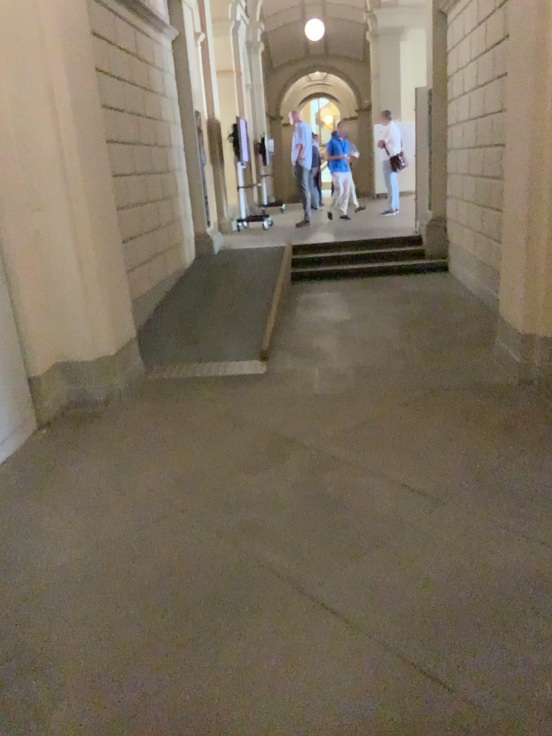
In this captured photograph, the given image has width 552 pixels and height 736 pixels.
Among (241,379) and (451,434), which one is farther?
(241,379)

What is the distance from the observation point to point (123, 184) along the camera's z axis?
4863 mm

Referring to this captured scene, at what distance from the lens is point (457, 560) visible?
2.31 m

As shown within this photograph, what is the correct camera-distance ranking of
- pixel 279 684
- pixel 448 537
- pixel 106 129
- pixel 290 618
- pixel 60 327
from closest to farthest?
pixel 279 684, pixel 290 618, pixel 448 537, pixel 60 327, pixel 106 129

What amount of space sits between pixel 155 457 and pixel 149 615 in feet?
4.19

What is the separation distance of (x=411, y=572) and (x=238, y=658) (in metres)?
0.71

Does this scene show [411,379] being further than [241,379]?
No

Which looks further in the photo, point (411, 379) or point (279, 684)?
point (411, 379)

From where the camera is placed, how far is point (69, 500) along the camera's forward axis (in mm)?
2963

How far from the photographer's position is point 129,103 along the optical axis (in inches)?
192

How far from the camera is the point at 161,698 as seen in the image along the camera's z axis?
180cm

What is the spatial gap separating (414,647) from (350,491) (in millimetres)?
983

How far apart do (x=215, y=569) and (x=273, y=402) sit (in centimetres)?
173

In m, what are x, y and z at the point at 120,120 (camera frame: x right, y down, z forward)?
(-1.16, -1.81, 4.67)

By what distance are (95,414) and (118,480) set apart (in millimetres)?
989

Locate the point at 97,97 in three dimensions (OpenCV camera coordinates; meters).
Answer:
(-1.17, -1.73, 4.08)

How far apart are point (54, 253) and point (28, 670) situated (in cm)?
252

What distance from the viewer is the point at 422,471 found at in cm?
298

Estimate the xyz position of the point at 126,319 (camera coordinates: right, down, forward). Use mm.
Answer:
(-1061, -292, 4418)

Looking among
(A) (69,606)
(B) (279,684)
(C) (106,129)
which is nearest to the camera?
(B) (279,684)

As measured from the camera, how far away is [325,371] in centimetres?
449

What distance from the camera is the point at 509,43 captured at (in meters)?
3.69

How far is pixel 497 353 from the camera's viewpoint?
4406 millimetres
